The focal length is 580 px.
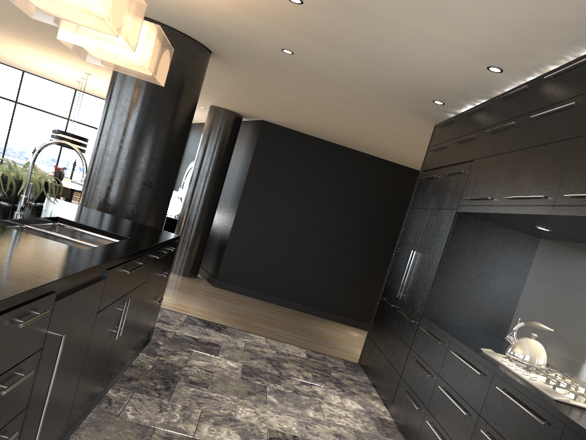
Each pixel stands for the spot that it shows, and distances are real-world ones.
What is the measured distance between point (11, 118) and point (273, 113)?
7712 mm

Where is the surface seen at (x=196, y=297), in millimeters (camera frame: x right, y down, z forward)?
(-1323, 1066, 7897)

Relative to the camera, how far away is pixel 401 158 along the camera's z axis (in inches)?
345

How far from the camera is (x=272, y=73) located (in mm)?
5923

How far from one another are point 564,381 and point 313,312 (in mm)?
6540

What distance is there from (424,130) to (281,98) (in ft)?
5.85

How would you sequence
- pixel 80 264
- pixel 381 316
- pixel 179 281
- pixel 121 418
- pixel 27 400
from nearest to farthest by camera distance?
pixel 27 400 → pixel 80 264 → pixel 121 418 → pixel 381 316 → pixel 179 281

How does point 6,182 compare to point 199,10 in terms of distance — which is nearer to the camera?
point 6,182

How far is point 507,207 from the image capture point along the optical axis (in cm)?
345

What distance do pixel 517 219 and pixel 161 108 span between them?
336 cm

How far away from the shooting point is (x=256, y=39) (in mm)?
4890

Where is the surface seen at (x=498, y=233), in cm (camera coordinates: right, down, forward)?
(155, 10, 436)

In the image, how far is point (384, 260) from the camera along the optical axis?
30.8 feet

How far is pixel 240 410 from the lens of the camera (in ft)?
11.5

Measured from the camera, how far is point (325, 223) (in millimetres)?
9337

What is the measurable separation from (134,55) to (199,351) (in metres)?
2.24

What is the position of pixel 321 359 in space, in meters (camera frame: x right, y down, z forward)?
(0.28, 1.34, 5.49)

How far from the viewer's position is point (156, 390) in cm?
343

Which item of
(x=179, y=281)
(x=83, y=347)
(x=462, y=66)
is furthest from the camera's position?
(x=179, y=281)

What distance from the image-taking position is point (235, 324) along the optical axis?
6.93 m

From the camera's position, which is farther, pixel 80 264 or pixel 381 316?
pixel 381 316

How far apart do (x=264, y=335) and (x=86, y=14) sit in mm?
4668

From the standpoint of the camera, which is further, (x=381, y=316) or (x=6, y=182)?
(x=381, y=316)
